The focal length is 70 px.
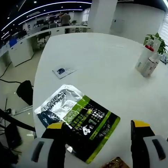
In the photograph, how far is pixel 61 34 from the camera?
71.4 centimetres

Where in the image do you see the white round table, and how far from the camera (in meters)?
(97, 66), 0.256 meters

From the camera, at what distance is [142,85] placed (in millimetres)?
201

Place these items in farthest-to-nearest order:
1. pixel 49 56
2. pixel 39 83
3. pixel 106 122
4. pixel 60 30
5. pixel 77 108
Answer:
pixel 60 30
pixel 49 56
pixel 39 83
pixel 77 108
pixel 106 122

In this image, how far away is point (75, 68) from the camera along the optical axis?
24.5 cm

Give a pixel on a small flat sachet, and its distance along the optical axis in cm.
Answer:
(63, 71), 23.3 cm

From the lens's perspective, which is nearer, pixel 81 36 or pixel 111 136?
pixel 111 136

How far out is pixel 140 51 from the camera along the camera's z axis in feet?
1.73

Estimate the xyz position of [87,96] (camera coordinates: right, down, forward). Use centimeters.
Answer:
(0.8, 2.9, 16.8)

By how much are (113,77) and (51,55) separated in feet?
0.96

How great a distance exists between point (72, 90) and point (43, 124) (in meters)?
0.11

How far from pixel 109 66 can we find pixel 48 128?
266 millimetres

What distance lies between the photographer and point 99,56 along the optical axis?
0.32 meters

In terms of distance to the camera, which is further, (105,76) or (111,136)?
(105,76)

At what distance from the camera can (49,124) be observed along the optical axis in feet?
0.40

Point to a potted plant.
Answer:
[156,38]

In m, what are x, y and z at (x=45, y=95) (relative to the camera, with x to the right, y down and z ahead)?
(-0.098, 0.028, 0.167)

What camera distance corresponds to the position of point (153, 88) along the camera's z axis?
0.19 meters

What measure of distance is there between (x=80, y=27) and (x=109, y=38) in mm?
1821

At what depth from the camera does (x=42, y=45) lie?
8.706ft
